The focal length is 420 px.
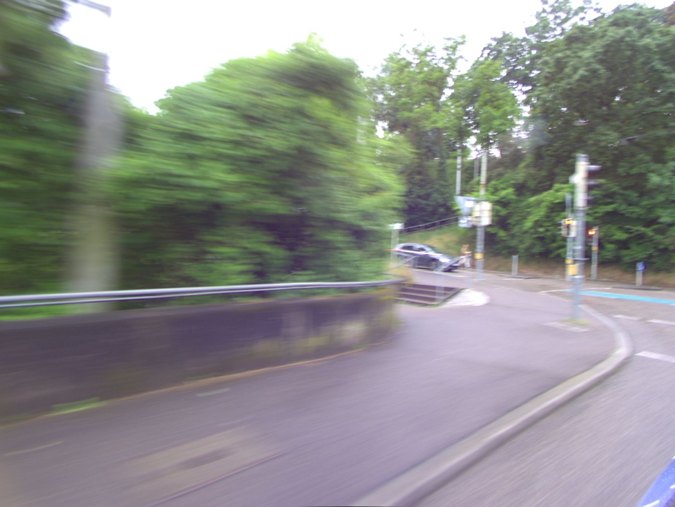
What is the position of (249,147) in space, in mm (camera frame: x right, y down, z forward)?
(-992, -1154, 4783)

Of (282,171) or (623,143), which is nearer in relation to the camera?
(282,171)

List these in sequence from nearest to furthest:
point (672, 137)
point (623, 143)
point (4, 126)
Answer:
point (4, 126), point (672, 137), point (623, 143)

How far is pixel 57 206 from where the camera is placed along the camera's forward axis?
177 inches

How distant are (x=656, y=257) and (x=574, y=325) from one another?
76.5 ft

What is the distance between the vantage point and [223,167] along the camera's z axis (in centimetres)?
470

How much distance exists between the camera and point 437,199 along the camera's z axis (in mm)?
39785

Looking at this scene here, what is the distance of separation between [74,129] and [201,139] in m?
1.21

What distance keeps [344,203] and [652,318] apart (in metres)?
7.54

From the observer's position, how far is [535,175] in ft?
100

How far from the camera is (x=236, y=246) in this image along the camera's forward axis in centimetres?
497

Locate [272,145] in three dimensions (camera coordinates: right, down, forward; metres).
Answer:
(-0.71, -1.15, 4.62)

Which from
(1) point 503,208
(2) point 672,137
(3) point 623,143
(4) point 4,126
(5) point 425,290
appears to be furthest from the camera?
(1) point 503,208

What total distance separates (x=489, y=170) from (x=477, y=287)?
24053 mm

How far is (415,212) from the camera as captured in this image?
4133 cm

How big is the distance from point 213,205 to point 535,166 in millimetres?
31425

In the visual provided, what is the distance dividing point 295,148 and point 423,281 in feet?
36.1

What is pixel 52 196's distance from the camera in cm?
451

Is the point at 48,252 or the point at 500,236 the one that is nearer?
the point at 48,252

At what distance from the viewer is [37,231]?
5.21 m

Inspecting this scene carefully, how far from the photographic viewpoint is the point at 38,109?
3.99 meters

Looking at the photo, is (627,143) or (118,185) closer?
(118,185)

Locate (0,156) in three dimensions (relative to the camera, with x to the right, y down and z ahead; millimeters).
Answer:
(-3146, -876, 4019)
